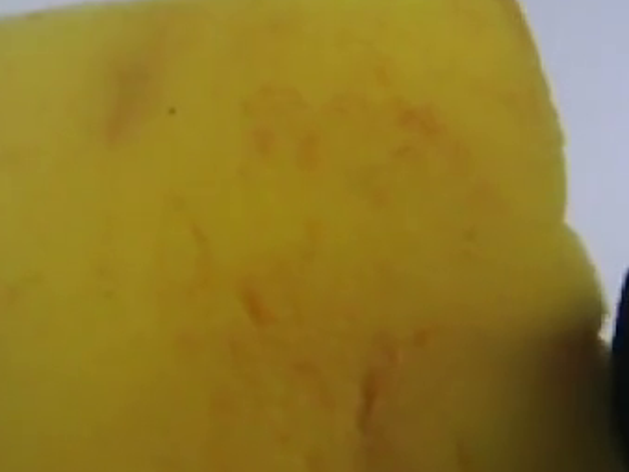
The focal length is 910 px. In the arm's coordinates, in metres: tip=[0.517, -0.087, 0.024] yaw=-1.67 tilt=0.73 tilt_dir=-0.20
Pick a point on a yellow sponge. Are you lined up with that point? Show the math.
Yellow sponge: at (229, 287)
Spot straight below the gripper: (254, 375)
Offset right in the picture: about -0.004 m
Offset up in the picture: about 0.011 m
Picture right, in the arm's axes = (cos(yaw), sin(yaw)) = (cos(-1.67), sin(-1.67)) = (-0.099, -0.995)
Picture up, in the arm's axes = (-sin(yaw), cos(yaw)) = (0.995, -0.099)
Move = offset right * picture right + offset up * picture up = -0.004 * (-0.099, -0.995) + 0.011 * (0.995, -0.099) = (0.011, 0.003) m
Target = tip + move = (0.517, -0.087) + (0.011, 0.003) = (0.528, -0.084) m
Length of the move = sqrt(0.011^2 + 0.003^2) = 0.011 m
Lined up (within 0.02 m)? 0.011 < 0.02, so yes
